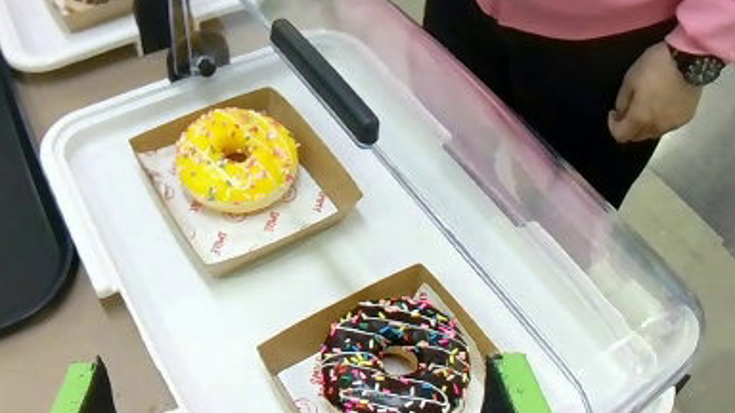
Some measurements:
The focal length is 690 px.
Prompt: Hey, the place where the yellow donut at pixel column 236, row 157 is: how would the white display tray at pixel column 201, row 326 have to move to get there, in the camera's left/right, up/down and forward/back?
Response: 1.3 cm to the right, 11.4 cm up and 7.9 cm forward

Prompt: Is the yellow donut too wide to fit between gripper fingers that open to 3.8 cm? Return a boolean.
Response: True

